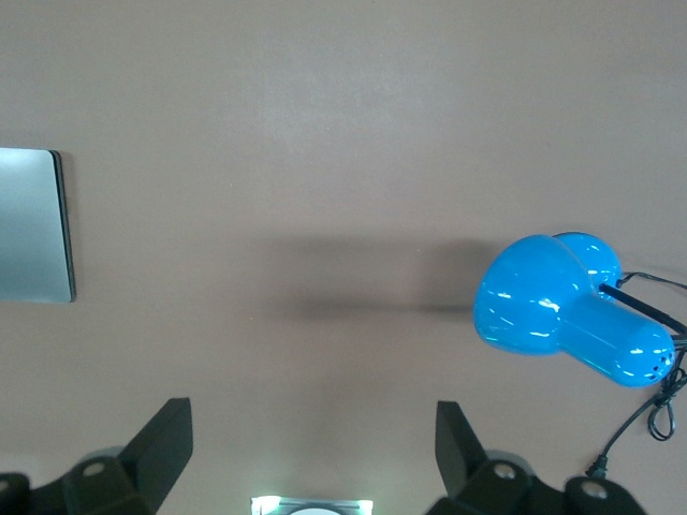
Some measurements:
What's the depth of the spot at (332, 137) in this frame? 53.5 centimetres.
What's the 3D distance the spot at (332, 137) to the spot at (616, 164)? 37.3 centimetres.
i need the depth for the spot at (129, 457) 11.4 centimetres.
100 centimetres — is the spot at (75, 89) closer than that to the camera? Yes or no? Yes.
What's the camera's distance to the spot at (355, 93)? 52.2 centimetres.
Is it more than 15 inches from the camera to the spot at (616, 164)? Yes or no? Yes.
